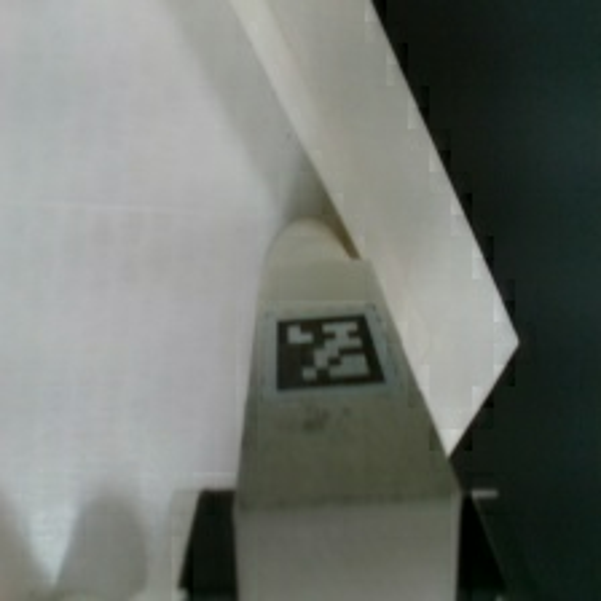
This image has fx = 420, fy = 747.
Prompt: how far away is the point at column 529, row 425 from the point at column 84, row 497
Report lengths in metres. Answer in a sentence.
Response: The distance from the point at column 84, row 497 to the point at column 529, row 425 is 0.168 metres.

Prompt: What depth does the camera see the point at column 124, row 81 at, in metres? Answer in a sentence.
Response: In camera coordinates, the point at column 124, row 81 has a depth of 0.129 metres.

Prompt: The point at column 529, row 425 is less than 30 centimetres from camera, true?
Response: Yep

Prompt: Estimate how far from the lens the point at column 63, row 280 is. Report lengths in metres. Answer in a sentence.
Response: The point at column 63, row 280 appears at a camera distance of 0.136 metres.

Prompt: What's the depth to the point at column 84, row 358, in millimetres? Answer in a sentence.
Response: Looking through the camera, the point at column 84, row 358 is about 141 millimetres away.

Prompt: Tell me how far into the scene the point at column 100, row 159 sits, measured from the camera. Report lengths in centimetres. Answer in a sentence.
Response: The camera is separated from the point at column 100, row 159 by 13.1 centimetres.

